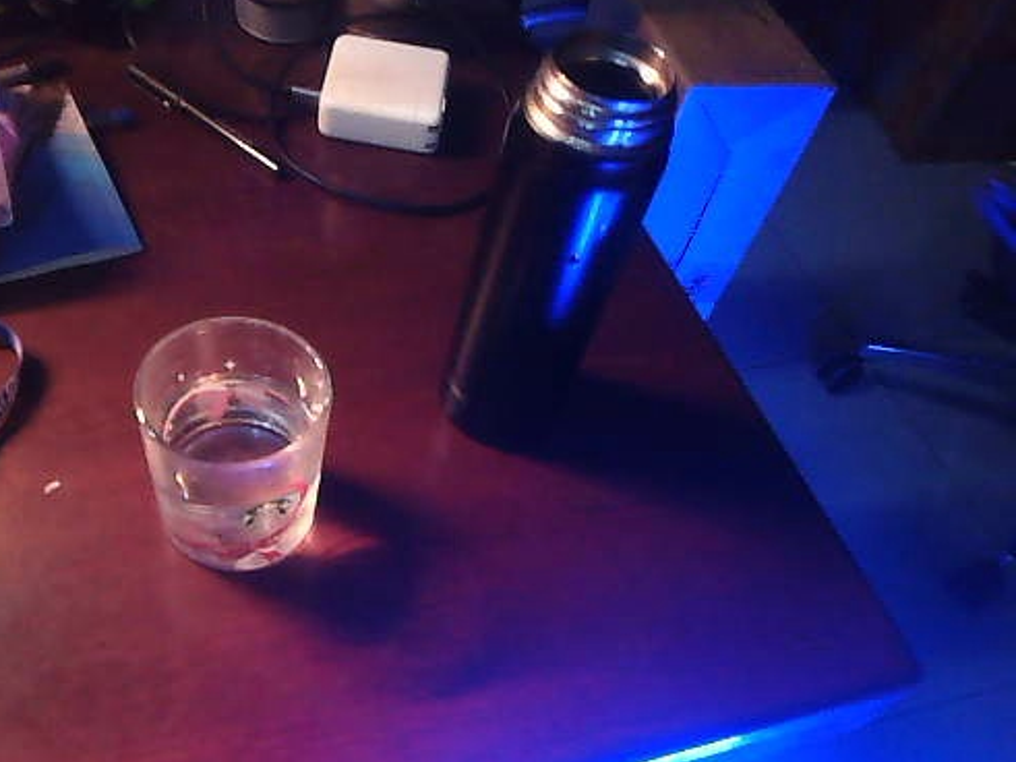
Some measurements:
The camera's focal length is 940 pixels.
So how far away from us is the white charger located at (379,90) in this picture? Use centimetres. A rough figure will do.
Roughly 60 centimetres
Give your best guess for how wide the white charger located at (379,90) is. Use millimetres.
Roughly 77 millimetres
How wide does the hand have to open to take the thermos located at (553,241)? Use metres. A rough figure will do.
Roughly 0.06 metres
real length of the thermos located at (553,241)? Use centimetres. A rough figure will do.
Roughly 20 centimetres
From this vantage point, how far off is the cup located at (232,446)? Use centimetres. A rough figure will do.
Roughly 43 centimetres
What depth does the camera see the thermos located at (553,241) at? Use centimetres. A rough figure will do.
Roughly 38 centimetres
